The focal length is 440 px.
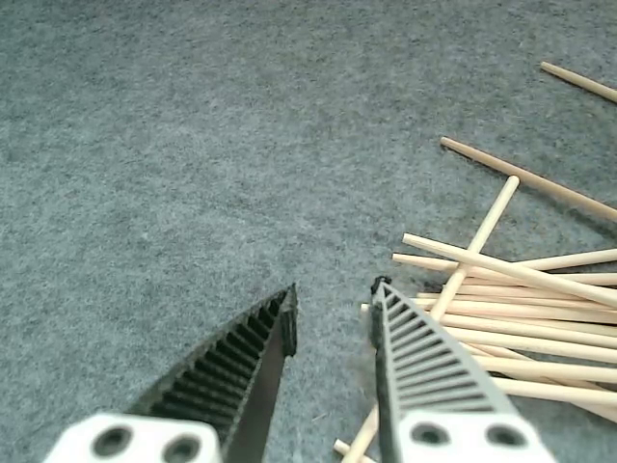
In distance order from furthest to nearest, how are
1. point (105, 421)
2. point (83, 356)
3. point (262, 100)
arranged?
1. point (262, 100)
2. point (83, 356)
3. point (105, 421)

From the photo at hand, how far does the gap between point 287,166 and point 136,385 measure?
134mm

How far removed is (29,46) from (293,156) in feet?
0.737

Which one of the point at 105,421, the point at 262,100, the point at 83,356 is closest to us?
the point at 105,421

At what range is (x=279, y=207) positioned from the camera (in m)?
0.235

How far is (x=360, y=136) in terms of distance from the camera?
0.849ft

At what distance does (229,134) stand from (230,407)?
198 mm

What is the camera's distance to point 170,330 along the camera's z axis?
7.87 inches

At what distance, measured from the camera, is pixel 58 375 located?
0.191 m

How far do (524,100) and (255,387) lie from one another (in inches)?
10.05

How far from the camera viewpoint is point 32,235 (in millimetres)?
228

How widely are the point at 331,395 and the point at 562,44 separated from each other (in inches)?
10.96

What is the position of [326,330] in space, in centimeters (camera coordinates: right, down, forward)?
(1.2, 4.8, 20.1)

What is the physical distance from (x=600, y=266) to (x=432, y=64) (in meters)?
0.161

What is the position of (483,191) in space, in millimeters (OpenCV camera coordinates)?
(99, -18, 238)

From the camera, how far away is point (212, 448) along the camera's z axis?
73 mm

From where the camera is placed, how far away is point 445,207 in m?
0.232

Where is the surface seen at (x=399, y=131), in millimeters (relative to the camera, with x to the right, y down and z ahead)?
(59, -56, 260)

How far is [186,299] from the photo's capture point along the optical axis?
0.207 metres

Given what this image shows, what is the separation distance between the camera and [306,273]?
217 mm

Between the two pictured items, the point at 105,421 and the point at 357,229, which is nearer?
the point at 105,421

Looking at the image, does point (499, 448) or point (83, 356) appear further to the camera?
point (83, 356)

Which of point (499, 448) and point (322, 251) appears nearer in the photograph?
point (499, 448)
